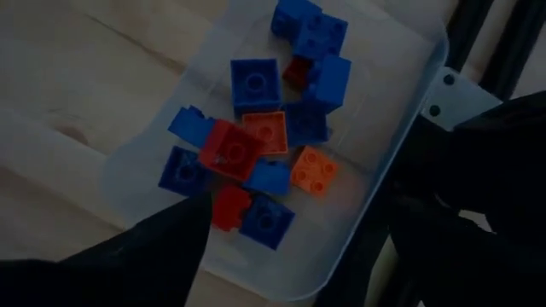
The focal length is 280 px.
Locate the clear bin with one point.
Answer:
[401,128]

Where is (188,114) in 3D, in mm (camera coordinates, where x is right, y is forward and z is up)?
(-61, 193, 28)

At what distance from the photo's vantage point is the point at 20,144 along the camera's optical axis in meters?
0.21

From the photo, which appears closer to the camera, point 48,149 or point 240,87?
point 240,87

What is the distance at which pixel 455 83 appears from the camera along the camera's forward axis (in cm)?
23.8

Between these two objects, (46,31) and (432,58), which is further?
(432,58)

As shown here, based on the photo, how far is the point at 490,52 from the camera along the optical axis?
0.26 metres

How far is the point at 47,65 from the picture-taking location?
0.21 m

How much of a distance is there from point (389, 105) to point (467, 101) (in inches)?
2.55

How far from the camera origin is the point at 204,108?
0.23 metres

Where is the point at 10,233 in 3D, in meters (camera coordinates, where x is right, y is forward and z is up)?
(-0.198, 0.206, -0.058)

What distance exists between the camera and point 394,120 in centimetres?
25.3

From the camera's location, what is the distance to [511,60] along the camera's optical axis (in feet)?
0.83

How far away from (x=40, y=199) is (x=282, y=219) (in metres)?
0.18

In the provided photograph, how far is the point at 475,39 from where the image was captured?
25.1cm

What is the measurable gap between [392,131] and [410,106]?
0.03m

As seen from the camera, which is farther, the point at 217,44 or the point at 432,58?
the point at 432,58

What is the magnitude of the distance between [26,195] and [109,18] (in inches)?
5.97
